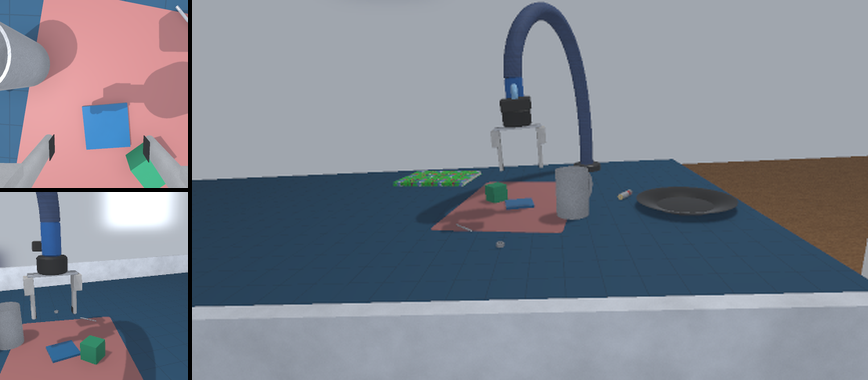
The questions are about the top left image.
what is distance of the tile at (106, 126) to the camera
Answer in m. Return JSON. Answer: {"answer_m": 0.229}
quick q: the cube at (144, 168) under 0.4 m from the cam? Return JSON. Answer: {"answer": true}
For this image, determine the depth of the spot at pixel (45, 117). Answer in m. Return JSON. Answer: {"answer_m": 0.238}
